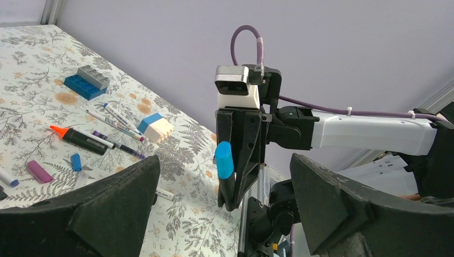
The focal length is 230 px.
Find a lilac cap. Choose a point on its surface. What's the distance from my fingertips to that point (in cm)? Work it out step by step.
Where the fingertips would meet: at (224, 159), depth ≈ 14.9 cm
Lilac cap: at (39, 171), depth ≈ 34.1 cm
Ahead = object depth − fingertip depth = 34.1 − 14.9 = 19.2 cm
Right of the fingertips ≈ -28.0 cm
Down from the fingertips ≈ 4.2 cm
Total distance = √(ahead² + right² + down²) = √(19.2² + (-28.0)² + 4.2²) = 34.2 cm
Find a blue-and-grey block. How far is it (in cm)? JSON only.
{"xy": [85, 82], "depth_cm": 53.3}
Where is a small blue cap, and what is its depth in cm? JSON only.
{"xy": [76, 161], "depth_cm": 39.0}
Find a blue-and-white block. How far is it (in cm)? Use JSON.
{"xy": [155, 127], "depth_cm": 54.5}
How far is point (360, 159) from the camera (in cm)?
75.0
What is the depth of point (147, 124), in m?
0.54
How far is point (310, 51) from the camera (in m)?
0.65
